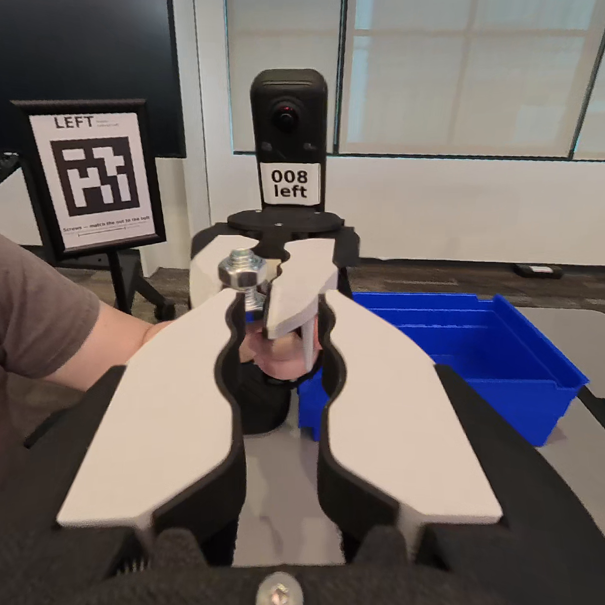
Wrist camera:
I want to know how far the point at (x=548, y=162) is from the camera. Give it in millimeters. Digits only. 2779
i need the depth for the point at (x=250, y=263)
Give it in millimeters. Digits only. 151
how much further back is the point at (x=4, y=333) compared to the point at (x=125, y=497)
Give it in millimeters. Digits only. 315
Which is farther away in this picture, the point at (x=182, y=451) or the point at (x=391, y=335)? point at (x=391, y=335)
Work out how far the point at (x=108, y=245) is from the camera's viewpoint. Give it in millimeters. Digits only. 922
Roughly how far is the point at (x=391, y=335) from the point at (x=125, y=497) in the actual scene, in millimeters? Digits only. 70
